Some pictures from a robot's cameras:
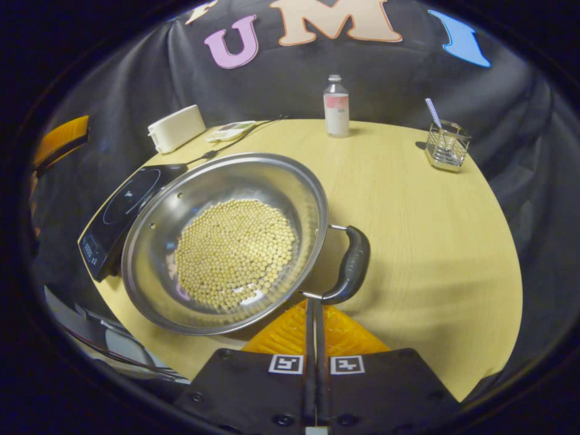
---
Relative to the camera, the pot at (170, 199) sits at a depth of 10.6 inches.
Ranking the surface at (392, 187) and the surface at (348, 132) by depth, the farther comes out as the surface at (348, 132).
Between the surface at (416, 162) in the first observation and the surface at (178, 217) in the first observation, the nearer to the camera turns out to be the surface at (178, 217) in the first observation.
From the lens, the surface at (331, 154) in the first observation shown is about 15.5 inches away.
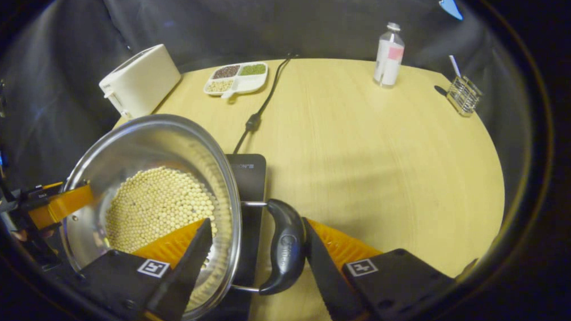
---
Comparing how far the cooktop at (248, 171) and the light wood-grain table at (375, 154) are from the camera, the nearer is the cooktop.
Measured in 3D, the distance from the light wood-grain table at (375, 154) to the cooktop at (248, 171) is 8.2 inches.
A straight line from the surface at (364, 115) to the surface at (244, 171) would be 10.4 inches long.
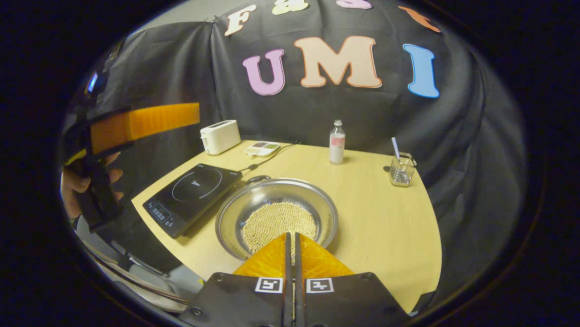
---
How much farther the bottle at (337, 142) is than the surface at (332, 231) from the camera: 12.1 inches.
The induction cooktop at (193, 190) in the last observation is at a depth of 16.3 inches.
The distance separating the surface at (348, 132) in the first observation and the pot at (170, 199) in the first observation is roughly 18.5 inches.
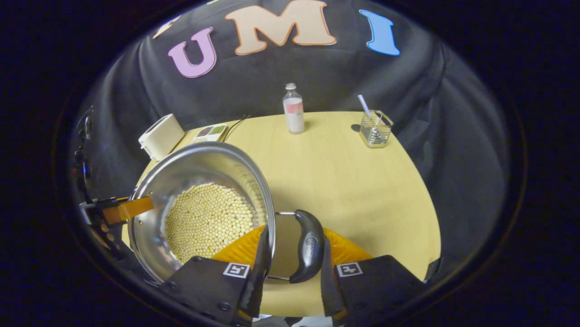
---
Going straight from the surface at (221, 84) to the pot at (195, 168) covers 20.1 inches.
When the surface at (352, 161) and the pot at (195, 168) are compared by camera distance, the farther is the surface at (352, 161).
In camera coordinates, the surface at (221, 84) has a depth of 18.8 inches.
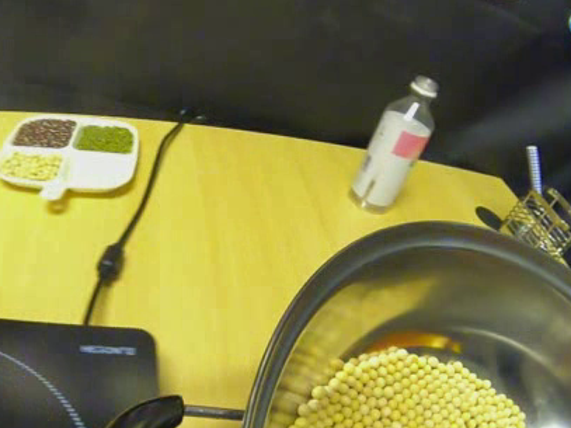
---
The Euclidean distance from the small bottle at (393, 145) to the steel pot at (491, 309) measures 11.6 inches.
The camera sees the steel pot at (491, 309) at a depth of 9.0 inches.
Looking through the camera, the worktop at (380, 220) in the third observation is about 13.5 inches away.
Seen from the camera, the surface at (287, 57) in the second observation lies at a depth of 18.7 inches.
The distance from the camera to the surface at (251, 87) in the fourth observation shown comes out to 19.9 inches.
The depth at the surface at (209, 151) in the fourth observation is 7.4 inches.
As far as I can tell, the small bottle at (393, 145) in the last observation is 19.2 inches from the camera.
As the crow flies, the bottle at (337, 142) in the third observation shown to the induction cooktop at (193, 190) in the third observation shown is 21.6 inches.
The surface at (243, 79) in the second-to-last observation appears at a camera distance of 18.5 inches.
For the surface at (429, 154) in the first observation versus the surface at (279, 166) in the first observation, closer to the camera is the surface at (279, 166) in the first observation.
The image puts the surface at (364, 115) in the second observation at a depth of 12.8 inches.
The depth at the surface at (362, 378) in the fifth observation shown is 8.0 inches.
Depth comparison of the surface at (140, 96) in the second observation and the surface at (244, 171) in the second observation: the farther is the surface at (140, 96) in the second observation.
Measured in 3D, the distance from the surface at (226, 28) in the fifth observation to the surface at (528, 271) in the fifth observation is 18.6 inches.
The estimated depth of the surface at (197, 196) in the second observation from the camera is 7.5 inches.
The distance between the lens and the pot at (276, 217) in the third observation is 14.8 inches.
